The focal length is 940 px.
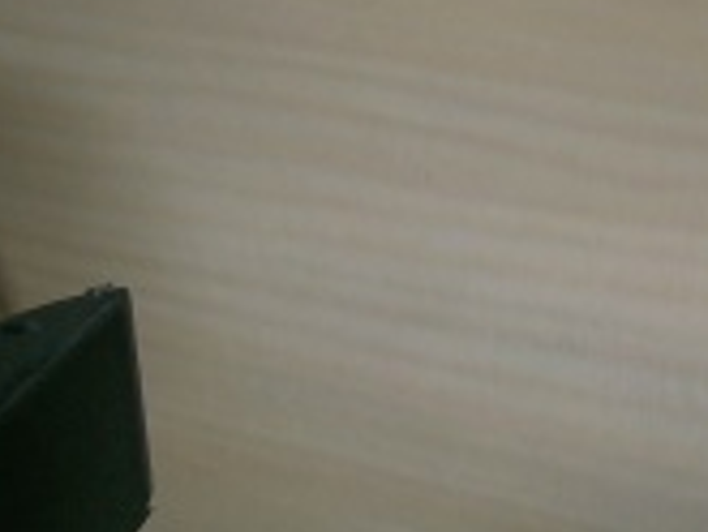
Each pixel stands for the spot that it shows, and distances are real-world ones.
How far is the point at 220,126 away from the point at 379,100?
0.041m

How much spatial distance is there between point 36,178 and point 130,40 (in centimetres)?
4.8

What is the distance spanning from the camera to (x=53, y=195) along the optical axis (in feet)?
0.815

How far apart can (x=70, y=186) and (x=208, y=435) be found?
0.081 meters

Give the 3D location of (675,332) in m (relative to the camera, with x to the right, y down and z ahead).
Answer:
(0.069, 0.014, 0.193)

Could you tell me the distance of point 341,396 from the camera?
0.203m

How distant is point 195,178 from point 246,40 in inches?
1.81

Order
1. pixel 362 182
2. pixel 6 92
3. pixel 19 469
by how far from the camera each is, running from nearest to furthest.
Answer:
pixel 19 469 → pixel 362 182 → pixel 6 92

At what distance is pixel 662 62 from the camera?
0.734ft

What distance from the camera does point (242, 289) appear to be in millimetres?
222

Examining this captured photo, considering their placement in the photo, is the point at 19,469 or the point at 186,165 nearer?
the point at 19,469

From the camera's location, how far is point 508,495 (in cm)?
18.4

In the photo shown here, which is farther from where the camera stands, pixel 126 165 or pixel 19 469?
pixel 126 165

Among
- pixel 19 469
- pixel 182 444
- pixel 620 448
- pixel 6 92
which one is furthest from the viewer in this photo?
pixel 6 92

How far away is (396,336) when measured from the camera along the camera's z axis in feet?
0.679

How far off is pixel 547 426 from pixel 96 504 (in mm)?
121

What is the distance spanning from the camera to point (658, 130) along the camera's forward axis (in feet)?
0.712

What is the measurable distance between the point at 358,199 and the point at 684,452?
0.097 m

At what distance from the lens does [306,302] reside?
215mm

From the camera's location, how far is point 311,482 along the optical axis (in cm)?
19.5

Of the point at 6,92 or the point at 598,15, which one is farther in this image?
the point at 6,92

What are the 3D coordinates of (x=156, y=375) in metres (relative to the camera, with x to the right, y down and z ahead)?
(-0.042, 0.024, 0.216)

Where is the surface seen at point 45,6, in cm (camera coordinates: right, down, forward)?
(-8.7, -7.5, 28.6)
